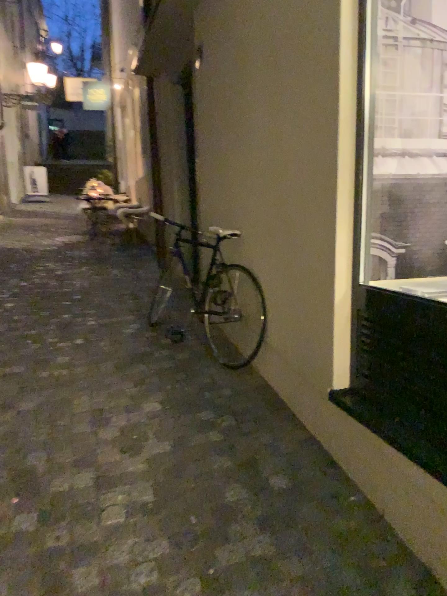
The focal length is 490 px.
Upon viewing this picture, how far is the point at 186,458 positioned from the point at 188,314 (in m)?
1.83

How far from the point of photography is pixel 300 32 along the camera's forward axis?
7.02 ft

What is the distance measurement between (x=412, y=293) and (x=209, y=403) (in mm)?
1351

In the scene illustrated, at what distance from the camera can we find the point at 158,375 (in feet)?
10.1

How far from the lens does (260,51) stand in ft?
8.45

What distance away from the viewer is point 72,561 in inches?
65.1

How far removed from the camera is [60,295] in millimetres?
4871

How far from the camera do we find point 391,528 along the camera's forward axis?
5.64 ft

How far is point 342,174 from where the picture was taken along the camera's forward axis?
1934 millimetres

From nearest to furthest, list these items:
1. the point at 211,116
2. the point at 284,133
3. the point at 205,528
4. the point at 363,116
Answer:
the point at 205,528 < the point at 363,116 < the point at 284,133 < the point at 211,116

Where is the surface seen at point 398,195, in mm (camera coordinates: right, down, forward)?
(741, -405, 2084)

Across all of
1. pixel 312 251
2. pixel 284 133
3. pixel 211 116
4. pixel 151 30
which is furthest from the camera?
pixel 151 30

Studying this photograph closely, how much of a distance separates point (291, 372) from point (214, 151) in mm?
1777

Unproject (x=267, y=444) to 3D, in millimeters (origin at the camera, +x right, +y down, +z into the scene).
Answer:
(210, 711, 2289)

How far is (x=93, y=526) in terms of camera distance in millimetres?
1812

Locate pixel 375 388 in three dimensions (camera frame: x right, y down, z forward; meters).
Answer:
(0.58, 0.37, 1.89)

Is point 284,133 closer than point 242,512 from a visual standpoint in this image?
No

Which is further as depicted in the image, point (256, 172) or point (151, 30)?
point (151, 30)

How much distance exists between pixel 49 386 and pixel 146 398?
0.62m

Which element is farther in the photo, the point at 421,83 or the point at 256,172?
the point at 256,172

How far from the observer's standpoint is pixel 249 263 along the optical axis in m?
2.97

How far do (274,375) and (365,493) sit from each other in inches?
36.2

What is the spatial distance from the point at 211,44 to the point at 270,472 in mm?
2853
